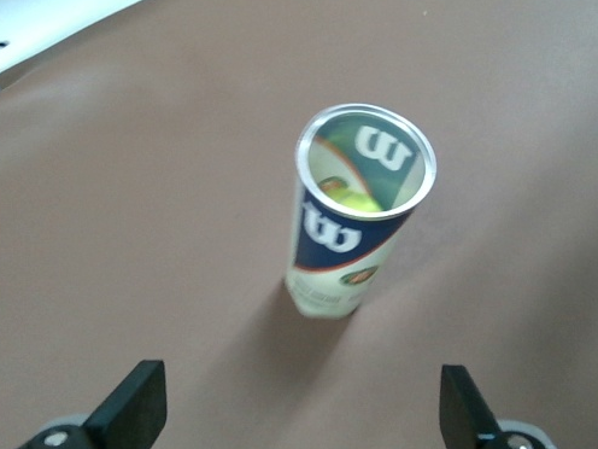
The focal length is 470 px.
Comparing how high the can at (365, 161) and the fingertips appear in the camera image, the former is higher.
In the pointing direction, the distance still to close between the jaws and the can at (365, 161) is 14.5 cm.
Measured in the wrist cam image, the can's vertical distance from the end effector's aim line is 8.4 cm up.
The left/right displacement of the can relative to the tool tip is 3.1 cm to the right.
